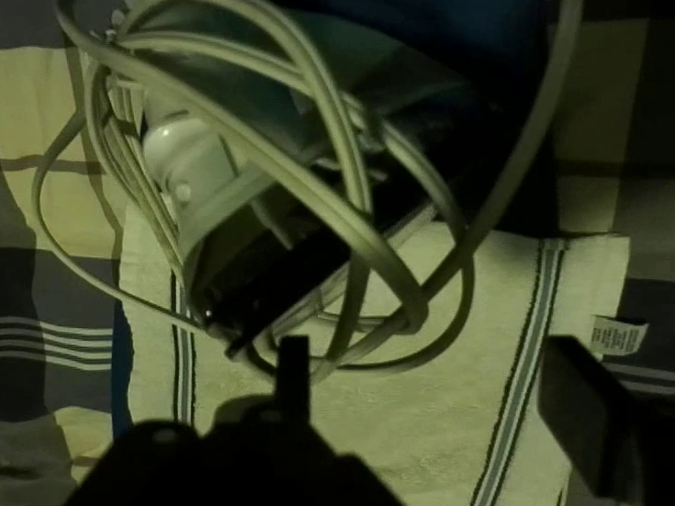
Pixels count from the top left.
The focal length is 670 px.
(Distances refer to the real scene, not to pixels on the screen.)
The vector from the spot at pixel (39, 245) to the spot at pixel (486, 314) has a length of 33.3 cm.
From the spot at pixel (383, 465) to the spot at pixel (444, 410) it is 6.5 cm.
Measured from the camera, the spot at pixel (444, 410) is 42.9 cm away.
